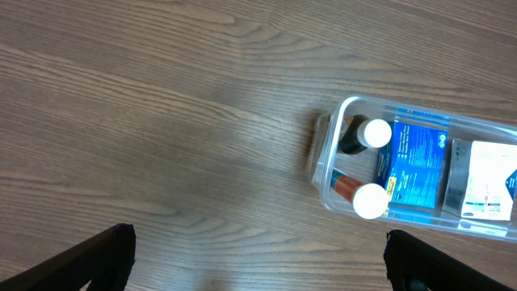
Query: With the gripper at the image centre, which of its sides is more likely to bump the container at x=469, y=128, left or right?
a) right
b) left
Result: a
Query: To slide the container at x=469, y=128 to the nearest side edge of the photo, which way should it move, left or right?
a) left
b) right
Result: b
